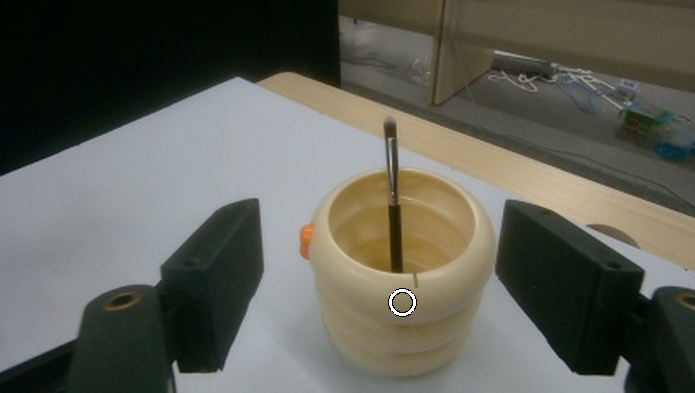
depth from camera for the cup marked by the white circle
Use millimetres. 167
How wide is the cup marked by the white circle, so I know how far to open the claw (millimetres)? 108
